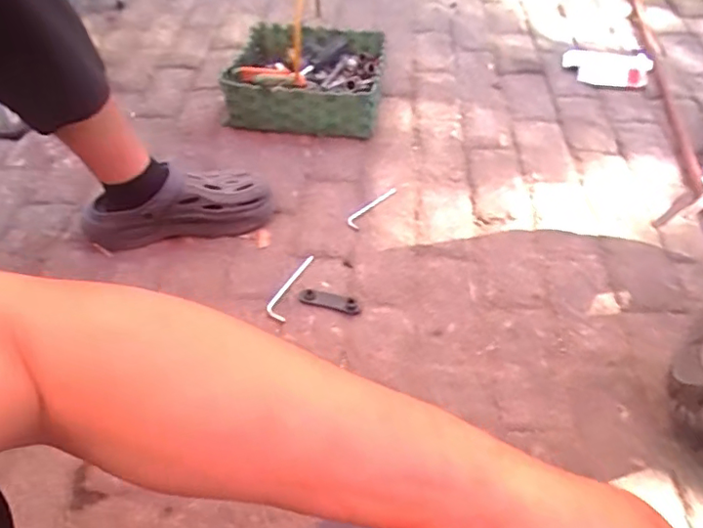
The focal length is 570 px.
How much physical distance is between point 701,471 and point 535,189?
0.552m

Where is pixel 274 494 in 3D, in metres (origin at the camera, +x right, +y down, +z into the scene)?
(-0.040, 0.121, 0.300)

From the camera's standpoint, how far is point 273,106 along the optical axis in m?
1.145

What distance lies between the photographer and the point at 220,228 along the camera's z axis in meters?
0.974

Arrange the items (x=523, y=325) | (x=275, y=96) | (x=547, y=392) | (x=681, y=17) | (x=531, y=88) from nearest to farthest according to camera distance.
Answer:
(x=547, y=392), (x=523, y=325), (x=275, y=96), (x=531, y=88), (x=681, y=17)

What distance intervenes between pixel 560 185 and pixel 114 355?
38.38 inches

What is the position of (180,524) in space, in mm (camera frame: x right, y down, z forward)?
(-198, 300, 656)

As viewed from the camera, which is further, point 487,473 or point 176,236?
point 176,236

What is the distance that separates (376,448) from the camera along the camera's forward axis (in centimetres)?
27.6

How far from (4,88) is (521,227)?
2.632ft

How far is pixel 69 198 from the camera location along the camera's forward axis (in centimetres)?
107.6

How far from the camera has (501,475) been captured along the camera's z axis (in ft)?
0.875

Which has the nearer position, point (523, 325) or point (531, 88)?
point (523, 325)

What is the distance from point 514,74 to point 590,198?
1.544ft

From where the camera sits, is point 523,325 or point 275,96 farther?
point 275,96

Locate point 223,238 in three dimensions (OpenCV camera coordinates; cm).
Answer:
(-22.2, -4.5, 98.2)

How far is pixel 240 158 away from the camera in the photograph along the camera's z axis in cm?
117.7

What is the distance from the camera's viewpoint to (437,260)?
94.6 cm

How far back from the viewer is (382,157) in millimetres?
1140

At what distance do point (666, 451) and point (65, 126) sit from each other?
33.72 inches

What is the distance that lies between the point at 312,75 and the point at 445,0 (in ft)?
2.348

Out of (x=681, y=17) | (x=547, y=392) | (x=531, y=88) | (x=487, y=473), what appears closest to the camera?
(x=487, y=473)

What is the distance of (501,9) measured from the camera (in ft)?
5.441
